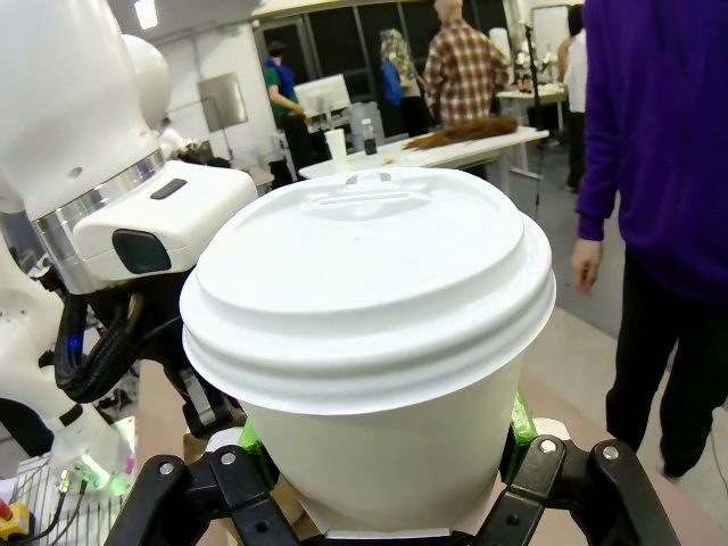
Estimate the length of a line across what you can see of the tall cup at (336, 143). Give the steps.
Actual span ≈ 16.2 cm
Opposite edges: (333, 129), (341, 161)
Span in the image = sqrt((341 - 333)^2 + (161 - 129)^2) = 33 px
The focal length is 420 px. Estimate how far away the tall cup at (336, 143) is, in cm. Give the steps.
Depth = focal length * actual span / span in the image = 420 * 16.2 / 33 = 206.2 cm
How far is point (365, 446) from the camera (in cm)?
7.4
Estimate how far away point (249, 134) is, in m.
5.623
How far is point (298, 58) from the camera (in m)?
5.459
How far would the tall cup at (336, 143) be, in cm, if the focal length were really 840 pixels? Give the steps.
Depth = focal length * actual span / span in the image = 840 * 16.2 / 33 = 412.4 cm
